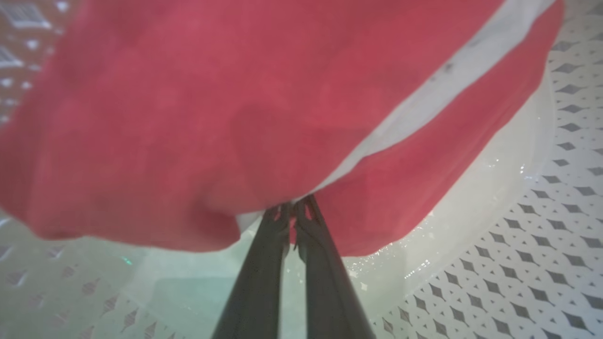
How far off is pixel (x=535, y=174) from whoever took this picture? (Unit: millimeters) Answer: About 143 millimeters.
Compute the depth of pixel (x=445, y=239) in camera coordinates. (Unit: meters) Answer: About 0.154 meters.
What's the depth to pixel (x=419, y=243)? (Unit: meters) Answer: About 0.152 meters.
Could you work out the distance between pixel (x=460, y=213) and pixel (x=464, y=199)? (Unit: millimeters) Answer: About 10 millimeters.
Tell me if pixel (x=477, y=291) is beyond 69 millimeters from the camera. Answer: Yes.
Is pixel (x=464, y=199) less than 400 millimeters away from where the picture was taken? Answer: Yes.
